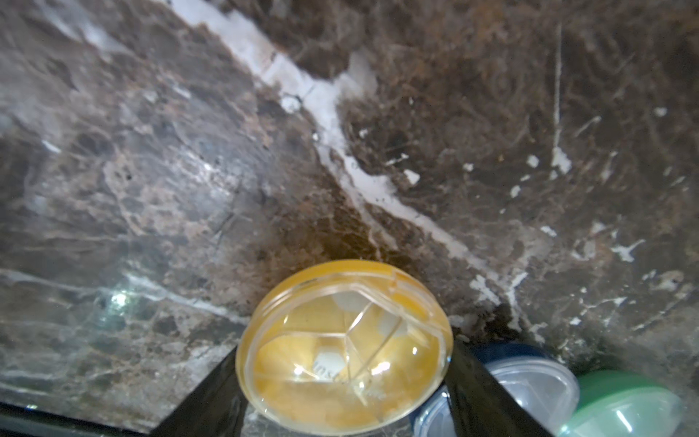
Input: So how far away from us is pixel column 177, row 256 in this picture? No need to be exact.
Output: roughly 8 cm
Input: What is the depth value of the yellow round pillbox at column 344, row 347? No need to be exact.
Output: roughly 10 cm
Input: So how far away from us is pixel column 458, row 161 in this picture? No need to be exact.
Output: roughly 8 cm
